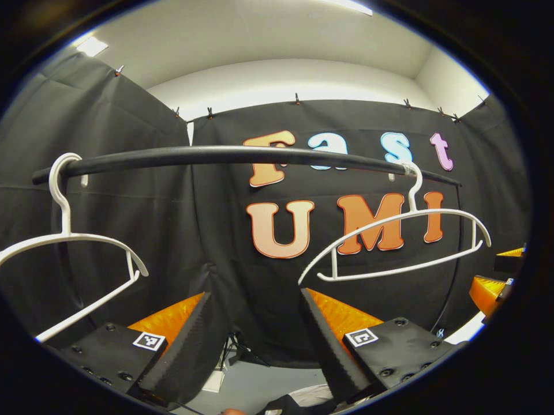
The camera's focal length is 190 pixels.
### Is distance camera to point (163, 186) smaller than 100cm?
yep

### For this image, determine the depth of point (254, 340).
93.4cm from the camera.

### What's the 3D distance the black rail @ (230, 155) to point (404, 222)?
Roughly 99.2cm.

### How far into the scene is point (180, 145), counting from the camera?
Roughly 98.5cm.

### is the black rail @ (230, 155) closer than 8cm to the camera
nope

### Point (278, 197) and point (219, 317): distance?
Roughly 84.2cm in a straight line.

